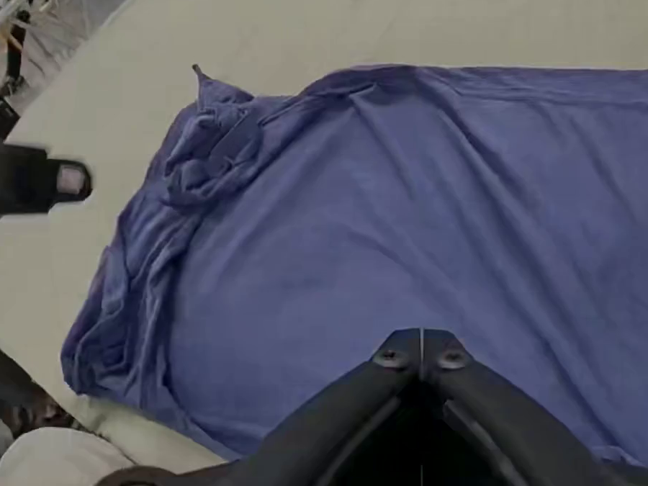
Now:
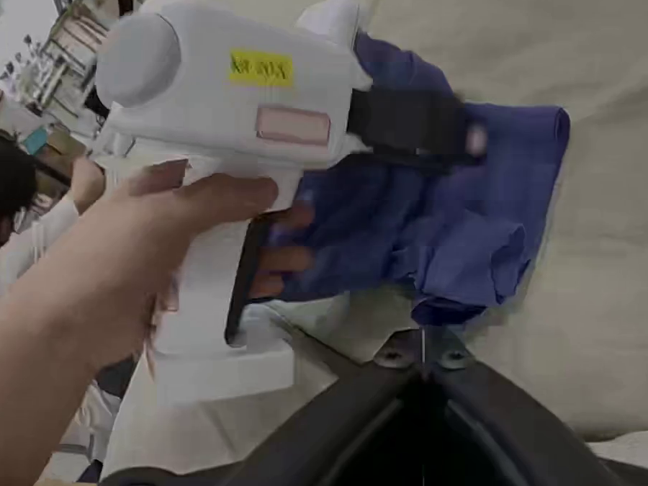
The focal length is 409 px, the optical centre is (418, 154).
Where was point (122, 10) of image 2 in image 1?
[9, 64]
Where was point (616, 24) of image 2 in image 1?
[439, 170]
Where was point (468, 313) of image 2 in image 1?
hidden
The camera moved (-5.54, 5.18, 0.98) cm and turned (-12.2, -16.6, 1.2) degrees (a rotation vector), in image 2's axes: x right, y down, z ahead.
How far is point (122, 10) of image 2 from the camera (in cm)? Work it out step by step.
Same point in image 1: (9, 64)
Lens distortion: too large to triangulate
Depth by eye ≈ 336.6 cm
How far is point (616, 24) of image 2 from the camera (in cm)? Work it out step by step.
Same point in image 1: (439, 170)
Lens distortion: too large to triangulate
Depth by eye ≈ 32.1 cm
